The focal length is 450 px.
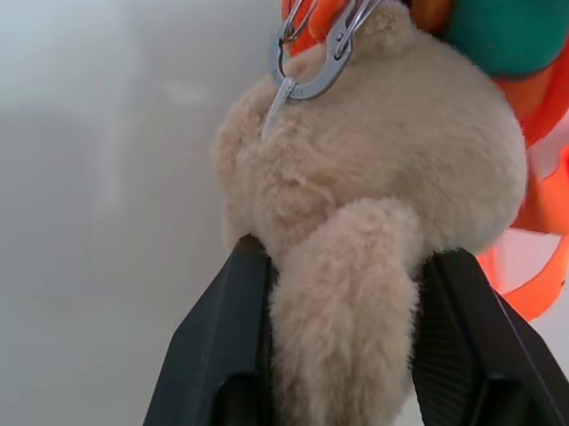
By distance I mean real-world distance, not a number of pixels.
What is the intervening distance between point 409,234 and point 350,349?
2.2cm

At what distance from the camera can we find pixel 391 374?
0.06m

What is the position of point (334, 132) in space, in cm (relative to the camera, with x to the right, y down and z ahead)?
(0.9, -1.5, 8.3)

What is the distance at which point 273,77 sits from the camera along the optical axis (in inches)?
3.66

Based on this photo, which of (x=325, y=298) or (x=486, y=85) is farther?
(x=486, y=85)

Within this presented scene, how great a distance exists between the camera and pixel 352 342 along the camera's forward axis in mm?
60

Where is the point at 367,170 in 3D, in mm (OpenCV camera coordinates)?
(15, -8, 79)

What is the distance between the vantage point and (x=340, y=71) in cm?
8.7

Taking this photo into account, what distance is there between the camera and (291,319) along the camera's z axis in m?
0.06

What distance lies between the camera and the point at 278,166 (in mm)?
84

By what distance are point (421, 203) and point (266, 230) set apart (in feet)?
0.09

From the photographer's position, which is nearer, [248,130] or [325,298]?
[325,298]

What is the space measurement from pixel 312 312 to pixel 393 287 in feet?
0.04

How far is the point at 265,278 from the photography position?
68mm

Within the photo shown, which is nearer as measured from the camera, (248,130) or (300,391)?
(300,391)

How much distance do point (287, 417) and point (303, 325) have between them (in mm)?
13

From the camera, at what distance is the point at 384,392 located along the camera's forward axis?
60 millimetres

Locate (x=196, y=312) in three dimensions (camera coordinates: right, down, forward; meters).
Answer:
(-0.013, 0.014, 0.065)

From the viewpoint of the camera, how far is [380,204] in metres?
0.07

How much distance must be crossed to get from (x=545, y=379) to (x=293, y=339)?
36 mm
